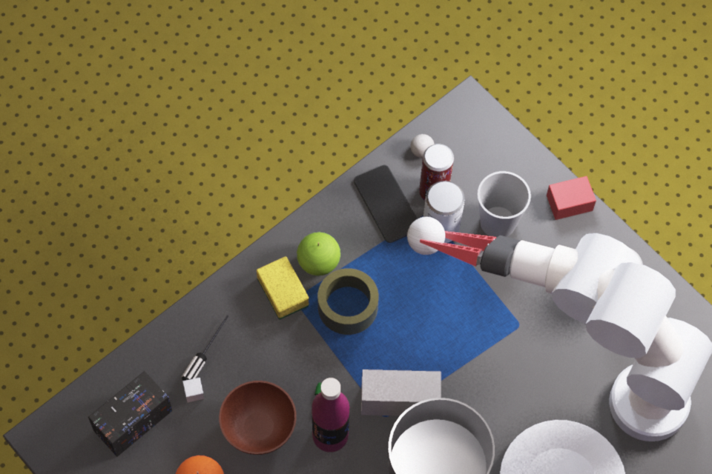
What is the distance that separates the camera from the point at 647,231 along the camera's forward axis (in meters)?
3.813

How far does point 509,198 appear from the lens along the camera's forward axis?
9.415ft

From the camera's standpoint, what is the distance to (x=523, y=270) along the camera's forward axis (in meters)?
2.565

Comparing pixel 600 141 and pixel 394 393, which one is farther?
pixel 600 141

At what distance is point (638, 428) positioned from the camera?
269.5 centimetres

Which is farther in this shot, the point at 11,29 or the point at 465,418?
the point at 11,29

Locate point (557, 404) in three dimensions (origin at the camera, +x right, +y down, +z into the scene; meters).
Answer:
(0.339, 0.282, 2.748)

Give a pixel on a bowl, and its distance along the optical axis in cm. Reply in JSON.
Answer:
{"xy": [257, 417], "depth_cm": 272.4}

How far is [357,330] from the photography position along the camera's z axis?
9.135 ft

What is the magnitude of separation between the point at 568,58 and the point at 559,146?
0.247 metres

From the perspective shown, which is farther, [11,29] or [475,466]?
[11,29]

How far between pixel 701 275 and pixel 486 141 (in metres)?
1.015

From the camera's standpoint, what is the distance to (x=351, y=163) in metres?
3.877

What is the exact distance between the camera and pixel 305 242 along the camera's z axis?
2.799 metres

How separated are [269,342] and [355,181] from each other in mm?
339

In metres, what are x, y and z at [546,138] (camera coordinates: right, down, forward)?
(0.458, -0.238, 3.916)

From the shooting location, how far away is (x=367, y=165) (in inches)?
115.62

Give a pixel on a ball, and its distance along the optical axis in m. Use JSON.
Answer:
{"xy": [420, 144], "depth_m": 2.910}

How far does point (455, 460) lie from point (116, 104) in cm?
159.9
